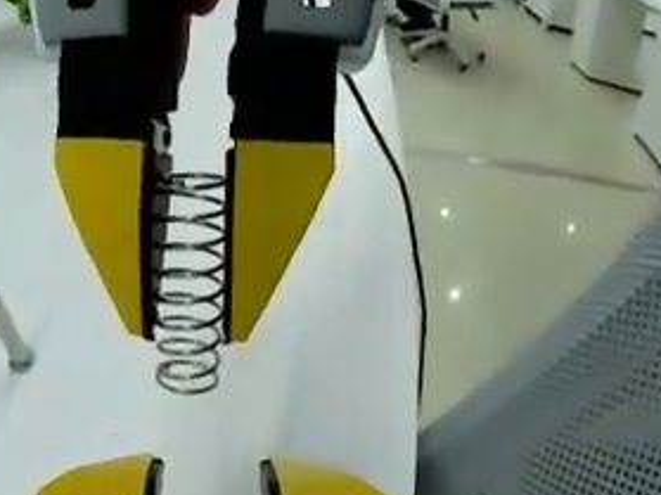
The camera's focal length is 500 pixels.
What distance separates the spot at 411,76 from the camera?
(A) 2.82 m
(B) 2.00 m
A
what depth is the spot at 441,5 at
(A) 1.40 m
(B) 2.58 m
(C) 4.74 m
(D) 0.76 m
B
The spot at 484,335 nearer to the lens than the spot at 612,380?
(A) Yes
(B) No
B
